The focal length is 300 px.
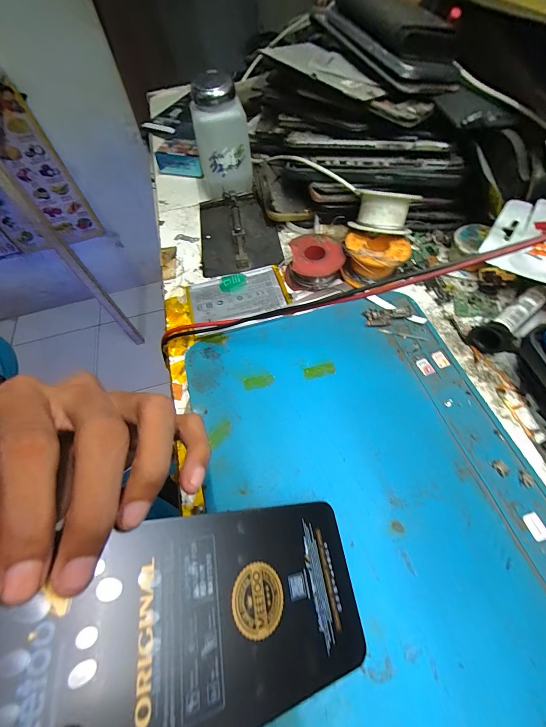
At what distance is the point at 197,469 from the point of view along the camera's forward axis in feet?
0.43

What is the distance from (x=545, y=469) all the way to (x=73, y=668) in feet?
0.82

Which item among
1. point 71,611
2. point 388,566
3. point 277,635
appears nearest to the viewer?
point 71,611

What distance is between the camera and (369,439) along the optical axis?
0.20 m

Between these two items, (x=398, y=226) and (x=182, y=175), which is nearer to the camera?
(x=398, y=226)

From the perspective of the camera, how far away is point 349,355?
236mm

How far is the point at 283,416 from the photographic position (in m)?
0.22

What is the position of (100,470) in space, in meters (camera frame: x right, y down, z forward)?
(-0.058, 0.036, 0.102)

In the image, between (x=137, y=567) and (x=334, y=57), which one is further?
(x=334, y=57)

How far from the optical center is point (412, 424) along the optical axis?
20.7 cm

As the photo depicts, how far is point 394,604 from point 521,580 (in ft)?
0.23

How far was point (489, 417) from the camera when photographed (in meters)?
0.21

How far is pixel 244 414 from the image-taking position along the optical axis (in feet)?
0.71

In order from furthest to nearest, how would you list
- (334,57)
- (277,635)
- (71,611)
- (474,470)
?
(334,57) > (474,470) > (277,635) > (71,611)

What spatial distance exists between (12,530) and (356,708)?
0.549 ft

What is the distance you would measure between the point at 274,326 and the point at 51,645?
210 mm

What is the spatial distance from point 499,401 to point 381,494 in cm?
11.0

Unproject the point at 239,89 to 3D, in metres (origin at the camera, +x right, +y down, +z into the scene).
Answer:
(-0.044, -0.358, 0.398)

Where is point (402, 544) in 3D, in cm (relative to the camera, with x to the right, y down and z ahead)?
(7.3, 10.2, 17.2)

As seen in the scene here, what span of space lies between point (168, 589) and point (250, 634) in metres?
0.04

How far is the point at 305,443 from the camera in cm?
20.7

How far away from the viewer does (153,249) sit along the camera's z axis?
1402 mm

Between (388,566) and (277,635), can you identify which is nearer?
(277,635)
